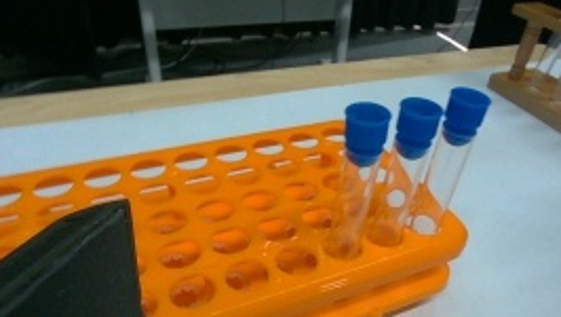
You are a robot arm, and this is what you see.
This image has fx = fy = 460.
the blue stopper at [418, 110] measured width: 1.4 cm
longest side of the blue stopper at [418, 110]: 2.3 cm
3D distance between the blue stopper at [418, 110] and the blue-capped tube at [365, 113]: 2.0 cm
